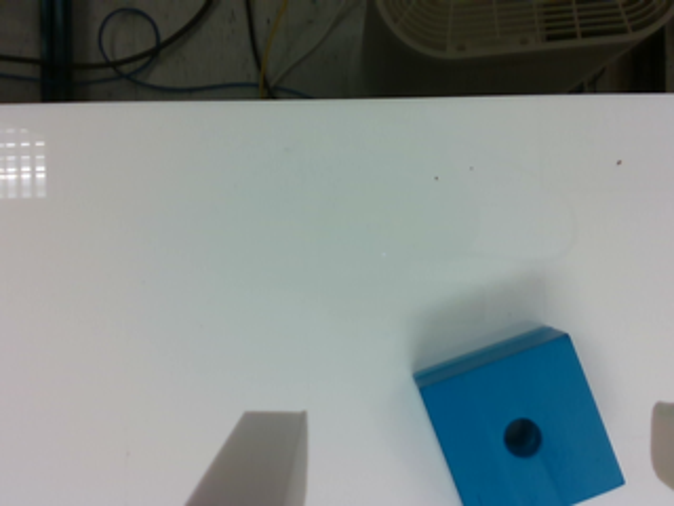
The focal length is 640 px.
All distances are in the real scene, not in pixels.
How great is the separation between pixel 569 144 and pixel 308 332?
153mm

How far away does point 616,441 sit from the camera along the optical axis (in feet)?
1.011

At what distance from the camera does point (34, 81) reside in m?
1.256

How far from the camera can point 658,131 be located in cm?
30.8

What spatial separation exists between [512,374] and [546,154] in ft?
0.345

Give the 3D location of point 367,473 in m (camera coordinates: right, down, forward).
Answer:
(0.014, 0.105, 0.309)

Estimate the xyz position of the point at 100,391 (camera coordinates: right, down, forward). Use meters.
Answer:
(-0.113, 0.066, 0.309)

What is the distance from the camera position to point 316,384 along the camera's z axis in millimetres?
309

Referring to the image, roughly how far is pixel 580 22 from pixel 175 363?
765 mm

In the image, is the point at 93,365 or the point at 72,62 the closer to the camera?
the point at 93,365

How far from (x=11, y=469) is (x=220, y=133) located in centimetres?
18.7

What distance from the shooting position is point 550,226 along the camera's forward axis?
0.308 meters

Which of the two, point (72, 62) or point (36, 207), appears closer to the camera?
point (36, 207)

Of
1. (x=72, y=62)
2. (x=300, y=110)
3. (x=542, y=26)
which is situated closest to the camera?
(x=300, y=110)

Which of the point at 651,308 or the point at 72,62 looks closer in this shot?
the point at 651,308

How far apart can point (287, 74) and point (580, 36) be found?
585 mm

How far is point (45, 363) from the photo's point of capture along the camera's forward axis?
0.308 m

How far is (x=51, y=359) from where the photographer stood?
30.8 cm

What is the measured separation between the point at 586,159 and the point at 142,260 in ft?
0.709

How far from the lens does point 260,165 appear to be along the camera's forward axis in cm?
30.8

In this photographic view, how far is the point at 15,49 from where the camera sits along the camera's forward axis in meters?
1.258

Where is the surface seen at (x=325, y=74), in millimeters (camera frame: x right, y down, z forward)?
(-25, -344, 1260)

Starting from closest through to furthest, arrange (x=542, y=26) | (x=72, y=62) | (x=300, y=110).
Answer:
1. (x=300, y=110)
2. (x=542, y=26)
3. (x=72, y=62)
